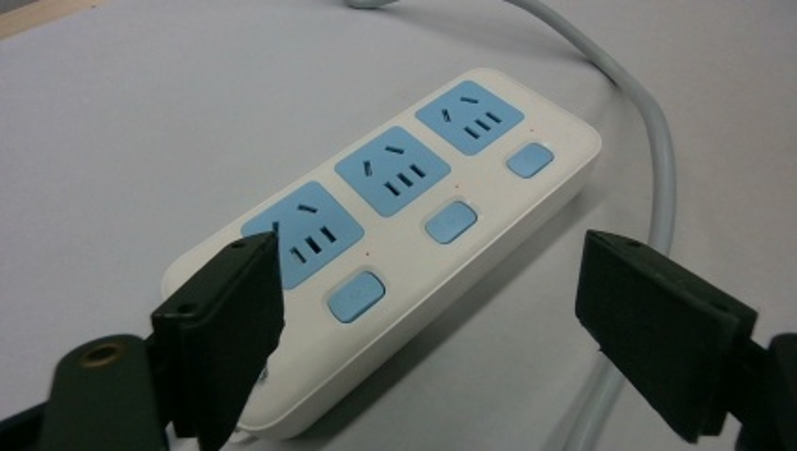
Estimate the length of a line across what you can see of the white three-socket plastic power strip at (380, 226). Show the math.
Actual size ≈ 7.4 cm
Endpoints: (333, 156), (440, 313)
Size in the image = sqrt((440 - 333)^2 + (313 - 156)^2) = 190 px
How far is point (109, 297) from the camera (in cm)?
17.1
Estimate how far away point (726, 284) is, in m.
0.158
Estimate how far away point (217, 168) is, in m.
0.207
